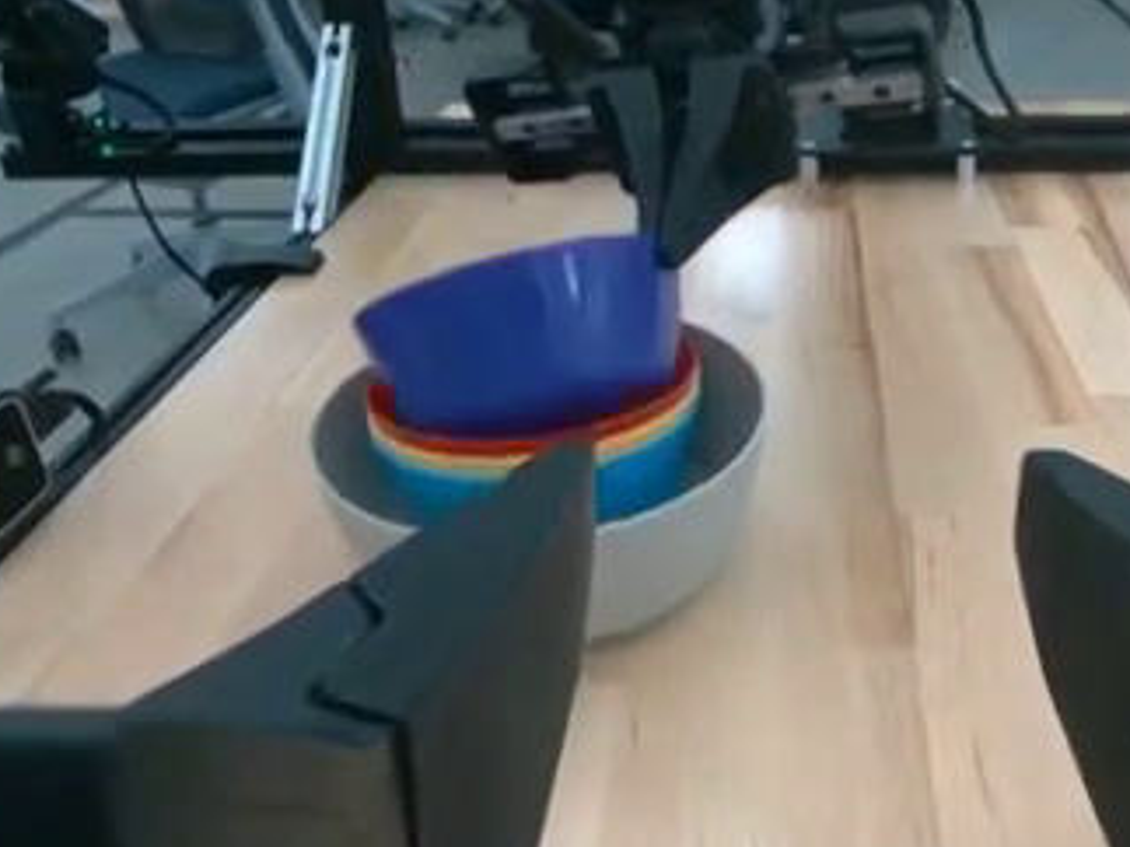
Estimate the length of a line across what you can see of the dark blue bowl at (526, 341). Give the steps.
Actual size: about 9.9 cm
Opposite edges: (386, 378), (682, 304)
Apparent size = sqrt((682 - 386)^2 + (378 - 304)^2) = 305 px
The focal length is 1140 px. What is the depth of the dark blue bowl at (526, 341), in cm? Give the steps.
Distance from the camera = focal length * actual size / apparent size = 1140 * 9.9 / 305 = 37.0 cm
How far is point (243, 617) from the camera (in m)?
0.392
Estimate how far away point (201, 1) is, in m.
2.343
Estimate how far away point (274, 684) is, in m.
0.061
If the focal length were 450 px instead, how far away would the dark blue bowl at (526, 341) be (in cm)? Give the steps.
Distance from the camera = focal length * actual size / apparent size = 450 * 9.9 / 305 = 14.6 cm
